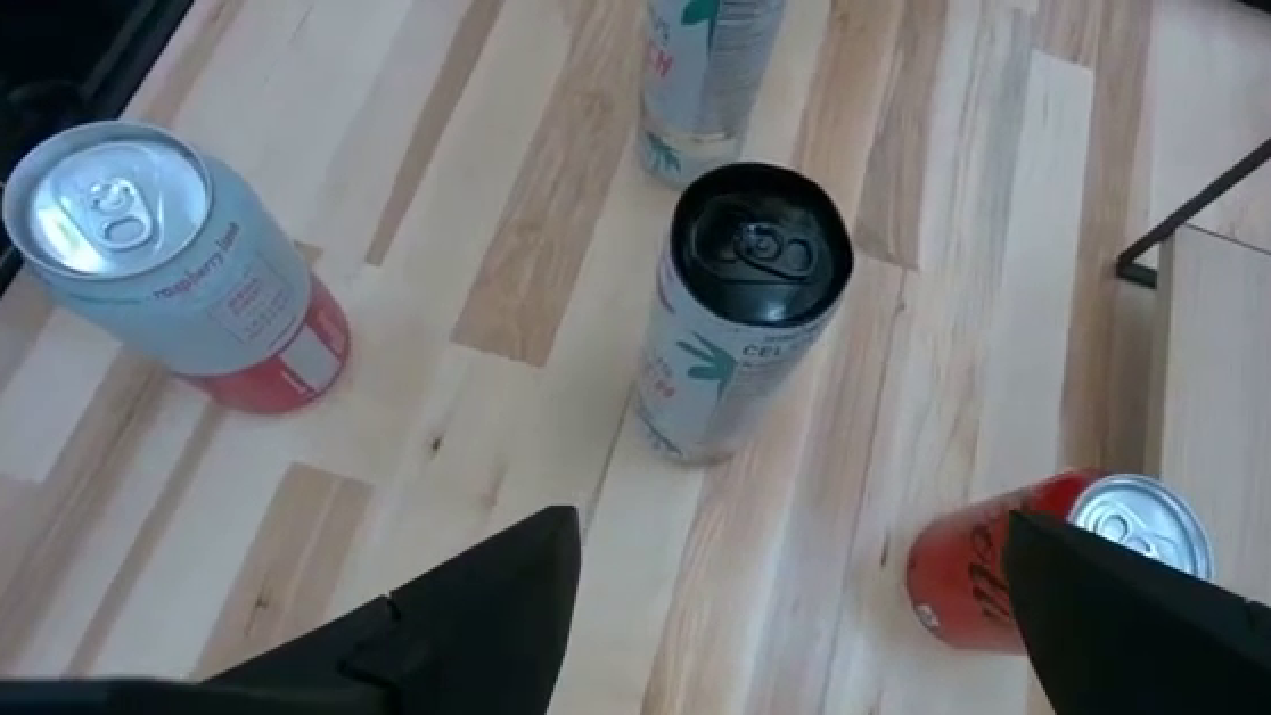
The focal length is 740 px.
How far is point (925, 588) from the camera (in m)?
0.326
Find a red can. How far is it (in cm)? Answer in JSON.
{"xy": [1119, 504], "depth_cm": 24.3}
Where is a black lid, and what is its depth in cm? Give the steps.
Position in the image: (759, 237)
Edge pixels: (673, 245), (850, 245)
Apparent size = 850 − 673 = 177 px
Actual size ≈ 5.3 cm
Distance from the camera = focal length × actual size / apparent size = 740 × 5.3 / 177 = 22.2 cm
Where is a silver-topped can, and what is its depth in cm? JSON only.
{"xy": [709, 35], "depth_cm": 29.5}
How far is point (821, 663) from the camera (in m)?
0.334
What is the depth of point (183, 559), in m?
0.306
